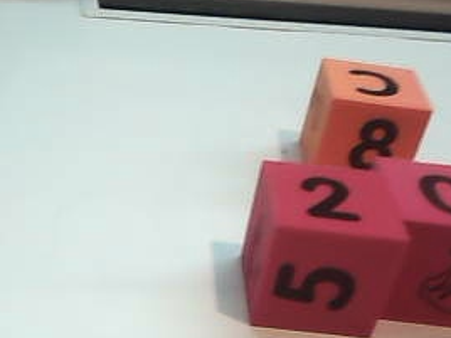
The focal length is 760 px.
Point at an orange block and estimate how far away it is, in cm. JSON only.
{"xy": [369, 111], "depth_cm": 38.4}
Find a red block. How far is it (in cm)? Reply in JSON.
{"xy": [325, 242], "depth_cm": 28.8}
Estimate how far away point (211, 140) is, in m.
0.442
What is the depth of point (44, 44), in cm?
52.9
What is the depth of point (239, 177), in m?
0.411
